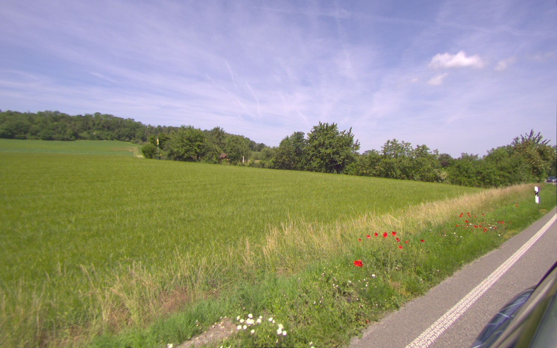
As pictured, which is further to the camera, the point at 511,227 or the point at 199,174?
the point at 199,174

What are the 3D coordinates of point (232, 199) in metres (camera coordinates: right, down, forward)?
(-2.35, 1.51, 15.96)

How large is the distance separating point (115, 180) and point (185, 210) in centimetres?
1214

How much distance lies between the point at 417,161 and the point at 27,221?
156 ft

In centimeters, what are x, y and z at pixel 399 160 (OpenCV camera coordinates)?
(2020, -152, 4663)

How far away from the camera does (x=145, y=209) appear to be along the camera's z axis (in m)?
12.2

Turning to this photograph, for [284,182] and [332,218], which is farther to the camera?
[284,182]

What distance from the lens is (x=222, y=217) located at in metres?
11.5

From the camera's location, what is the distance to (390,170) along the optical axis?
47.9 metres

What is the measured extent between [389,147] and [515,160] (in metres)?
17.4

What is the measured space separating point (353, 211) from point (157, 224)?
8.95 m

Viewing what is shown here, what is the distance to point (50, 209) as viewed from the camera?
38.3ft

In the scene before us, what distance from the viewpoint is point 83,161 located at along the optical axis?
131 feet

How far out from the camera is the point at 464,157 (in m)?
45.1

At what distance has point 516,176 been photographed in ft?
137

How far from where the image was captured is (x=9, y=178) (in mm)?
20766

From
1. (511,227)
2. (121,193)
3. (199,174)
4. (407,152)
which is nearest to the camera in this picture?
(511,227)

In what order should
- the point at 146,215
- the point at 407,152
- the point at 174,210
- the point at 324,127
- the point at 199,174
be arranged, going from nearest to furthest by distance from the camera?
the point at 146,215 < the point at 174,210 < the point at 199,174 < the point at 407,152 < the point at 324,127

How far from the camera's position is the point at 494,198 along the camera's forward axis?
15.6m

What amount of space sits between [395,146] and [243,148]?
2802cm

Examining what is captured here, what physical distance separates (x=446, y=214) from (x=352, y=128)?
41.6 meters

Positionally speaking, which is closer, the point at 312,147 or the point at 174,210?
the point at 174,210

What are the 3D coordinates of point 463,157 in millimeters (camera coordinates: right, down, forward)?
(29554, -2003, 45022)
